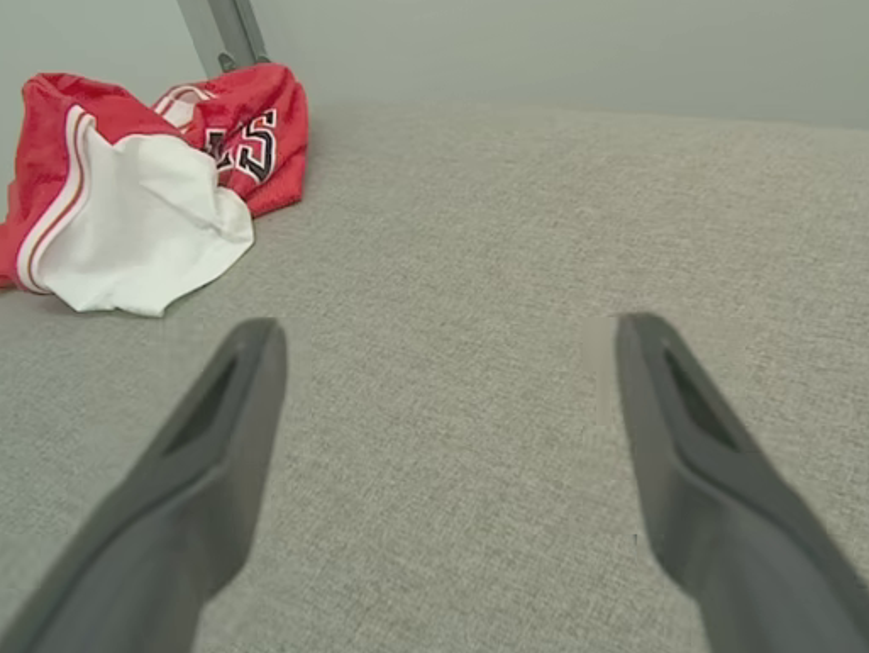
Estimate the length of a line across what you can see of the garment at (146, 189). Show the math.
Actual span ≈ 16.1 cm
Edges: (9, 189), (300, 189)
Span in the image = 300 - 9 = 291 px
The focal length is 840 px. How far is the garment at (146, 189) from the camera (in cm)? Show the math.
Distance from the camera = focal length · actual span / span in the image = 840 · 16.1 / 291 = 46.5 cm
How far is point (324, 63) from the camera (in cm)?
112.5
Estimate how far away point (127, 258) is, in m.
0.457
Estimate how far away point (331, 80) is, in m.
1.132
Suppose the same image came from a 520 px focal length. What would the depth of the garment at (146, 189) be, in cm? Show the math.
Distance from the camera = focal length · actual span / span in the image = 520 · 16.1 / 291 = 28.8 cm
